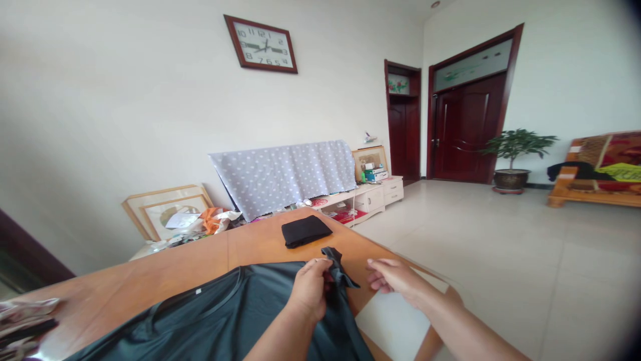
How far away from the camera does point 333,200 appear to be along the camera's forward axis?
63.36 inches

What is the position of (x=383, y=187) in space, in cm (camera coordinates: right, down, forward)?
(77.8, 3.1, 202.5)

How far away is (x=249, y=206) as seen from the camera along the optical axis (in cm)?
137.8

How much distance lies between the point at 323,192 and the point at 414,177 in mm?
2801

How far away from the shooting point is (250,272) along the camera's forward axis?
482 millimetres

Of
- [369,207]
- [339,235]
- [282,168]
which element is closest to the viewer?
[339,235]

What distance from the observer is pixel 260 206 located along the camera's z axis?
1435mm

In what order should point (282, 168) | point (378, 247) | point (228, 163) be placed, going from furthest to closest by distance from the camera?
point (282, 168)
point (228, 163)
point (378, 247)

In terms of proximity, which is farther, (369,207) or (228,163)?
(369,207)

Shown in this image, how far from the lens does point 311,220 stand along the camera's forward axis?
70.8 centimetres

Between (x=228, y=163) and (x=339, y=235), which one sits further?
(x=228, y=163)

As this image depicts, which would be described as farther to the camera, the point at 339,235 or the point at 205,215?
the point at 205,215

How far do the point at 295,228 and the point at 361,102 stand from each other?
2025 millimetres

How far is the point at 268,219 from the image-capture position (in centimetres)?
88.8

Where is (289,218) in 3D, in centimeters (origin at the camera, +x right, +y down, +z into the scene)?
(-17.6, 24.0, 87.1)

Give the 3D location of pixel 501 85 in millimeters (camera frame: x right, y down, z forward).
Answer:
(2097, -1546, 1881)

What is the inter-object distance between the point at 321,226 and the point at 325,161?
3.747 ft

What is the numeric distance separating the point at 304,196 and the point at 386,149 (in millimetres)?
1732

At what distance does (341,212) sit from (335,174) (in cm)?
65.5

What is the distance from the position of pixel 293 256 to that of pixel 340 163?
4.565 feet

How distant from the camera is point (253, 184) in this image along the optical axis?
1.365 meters

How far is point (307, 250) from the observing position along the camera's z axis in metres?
0.560

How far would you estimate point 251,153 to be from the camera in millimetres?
1288
